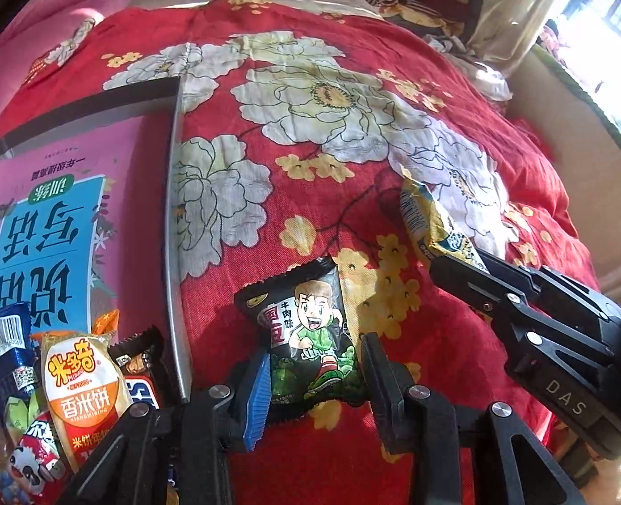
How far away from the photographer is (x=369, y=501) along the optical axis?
9.9 cm

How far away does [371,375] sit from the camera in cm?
9.0

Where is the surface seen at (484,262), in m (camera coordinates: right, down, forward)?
(0.098, 0.005, 0.134)

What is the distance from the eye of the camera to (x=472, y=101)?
313mm

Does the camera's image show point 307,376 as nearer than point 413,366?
Yes

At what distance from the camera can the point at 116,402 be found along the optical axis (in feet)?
0.226

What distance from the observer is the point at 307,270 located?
123 millimetres

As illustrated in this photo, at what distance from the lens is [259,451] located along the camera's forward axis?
0.104m

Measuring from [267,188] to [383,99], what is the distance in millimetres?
158

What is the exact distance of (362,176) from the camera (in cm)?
17.9

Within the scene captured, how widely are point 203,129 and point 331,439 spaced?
0.220 meters

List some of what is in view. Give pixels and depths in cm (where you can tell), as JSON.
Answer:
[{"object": "orange rice cracker pack", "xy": [82, 382]}, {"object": "grey tray", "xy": [170, 230], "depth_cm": 12.2}]

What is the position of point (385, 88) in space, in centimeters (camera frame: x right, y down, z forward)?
(7.5, -16.9, 24.1)

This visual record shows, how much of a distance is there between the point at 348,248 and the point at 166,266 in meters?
0.097

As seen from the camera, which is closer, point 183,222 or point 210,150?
point 183,222

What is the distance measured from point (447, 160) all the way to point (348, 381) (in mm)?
196

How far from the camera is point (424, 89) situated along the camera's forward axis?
0.296m

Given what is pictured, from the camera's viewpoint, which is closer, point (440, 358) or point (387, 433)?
point (387, 433)
